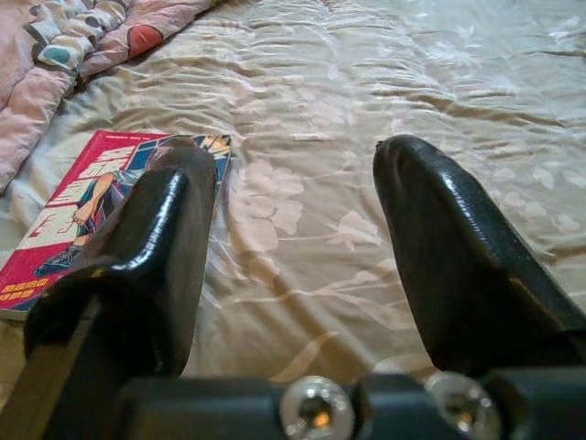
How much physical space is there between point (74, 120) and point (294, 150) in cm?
25.0

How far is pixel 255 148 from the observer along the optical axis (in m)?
0.401

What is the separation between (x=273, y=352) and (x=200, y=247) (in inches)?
7.96

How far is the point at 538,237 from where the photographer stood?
336mm

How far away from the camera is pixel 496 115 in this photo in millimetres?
477

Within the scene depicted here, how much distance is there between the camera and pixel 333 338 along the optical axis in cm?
26.8

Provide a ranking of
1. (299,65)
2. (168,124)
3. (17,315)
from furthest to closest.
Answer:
1. (299,65)
2. (168,124)
3. (17,315)

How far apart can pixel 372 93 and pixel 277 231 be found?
278mm

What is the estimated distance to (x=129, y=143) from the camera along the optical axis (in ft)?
1.254

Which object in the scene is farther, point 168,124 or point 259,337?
point 168,124

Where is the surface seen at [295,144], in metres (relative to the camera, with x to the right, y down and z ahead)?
(0.006, -0.081, 0.410)

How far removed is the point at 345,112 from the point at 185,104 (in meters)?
0.199

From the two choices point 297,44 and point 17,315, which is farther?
point 297,44

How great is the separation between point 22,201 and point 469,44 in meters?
0.682

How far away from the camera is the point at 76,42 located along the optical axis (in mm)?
451

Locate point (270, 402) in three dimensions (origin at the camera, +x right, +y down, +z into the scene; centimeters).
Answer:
(-0.3, 2.4, 4.8)

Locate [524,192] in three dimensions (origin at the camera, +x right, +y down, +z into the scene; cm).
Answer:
(24.4, -2.6, 37.7)

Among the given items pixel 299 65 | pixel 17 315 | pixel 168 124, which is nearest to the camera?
pixel 17 315

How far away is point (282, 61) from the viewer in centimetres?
54.0

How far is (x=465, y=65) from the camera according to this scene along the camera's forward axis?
57.1cm

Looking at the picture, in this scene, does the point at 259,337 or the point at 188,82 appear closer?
the point at 259,337

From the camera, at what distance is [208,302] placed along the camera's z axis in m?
0.279

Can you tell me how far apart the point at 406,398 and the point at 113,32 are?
595 millimetres
